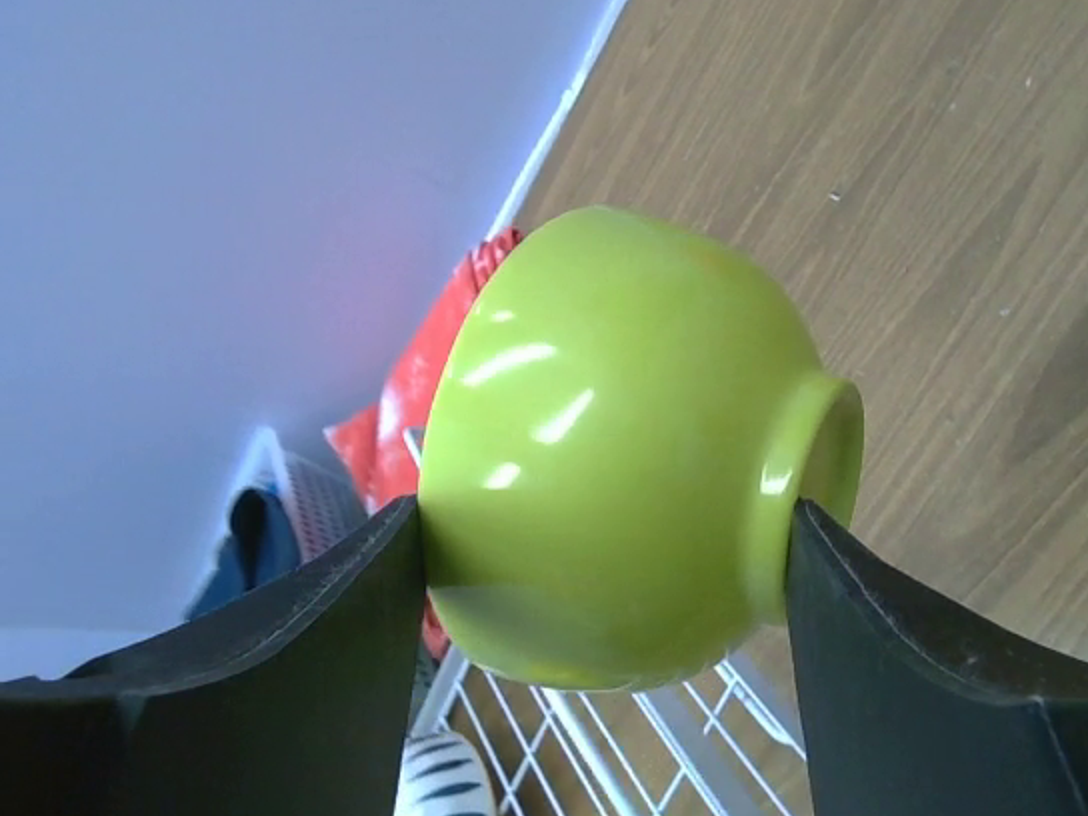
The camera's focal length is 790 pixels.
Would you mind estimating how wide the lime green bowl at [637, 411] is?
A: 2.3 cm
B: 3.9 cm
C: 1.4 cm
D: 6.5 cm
D
